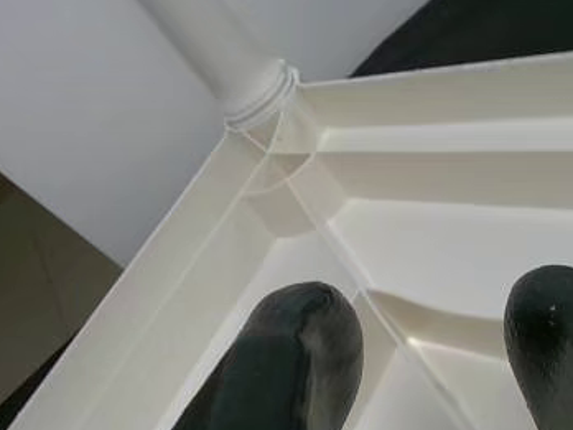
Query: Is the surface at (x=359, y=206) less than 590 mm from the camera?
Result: Yes
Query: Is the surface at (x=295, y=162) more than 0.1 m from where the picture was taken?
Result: Yes
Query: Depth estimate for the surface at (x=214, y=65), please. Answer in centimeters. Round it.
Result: Approx. 37 cm
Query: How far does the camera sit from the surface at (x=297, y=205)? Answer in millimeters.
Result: Approx. 311 mm
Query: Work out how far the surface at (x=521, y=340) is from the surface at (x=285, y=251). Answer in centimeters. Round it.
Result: Approx. 22 cm
